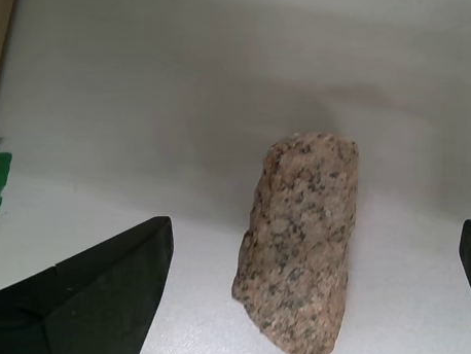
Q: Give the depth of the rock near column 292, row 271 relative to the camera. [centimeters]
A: Its depth is about 10.3cm.
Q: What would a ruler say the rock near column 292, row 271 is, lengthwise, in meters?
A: Estimated 0.057m.
